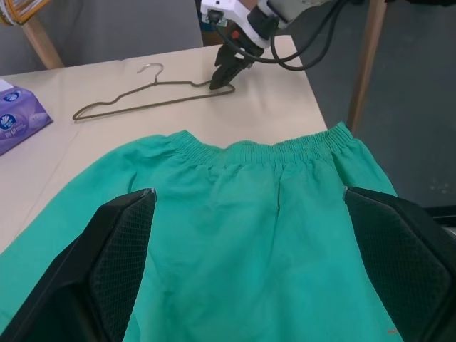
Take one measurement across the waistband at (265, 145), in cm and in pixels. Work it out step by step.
Real span: about 20.1 cm
Edge pixels: (177, 150), (353, 141)
Span in the image = sqrt((353 - 177)^2 + (150 - 141)^2) = 176 px
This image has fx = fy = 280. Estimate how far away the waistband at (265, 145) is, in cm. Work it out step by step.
Distance = focal length * real span / span in the image = 280 * 20.1 / 176 = 32.0 cm
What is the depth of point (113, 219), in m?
0.07
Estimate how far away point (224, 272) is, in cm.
23.6
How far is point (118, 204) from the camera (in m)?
0.08
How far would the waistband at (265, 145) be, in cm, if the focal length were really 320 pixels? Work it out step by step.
Distance = focal length * real span / span in the image = 320 * 20.1 / 176 = 36.5 cm
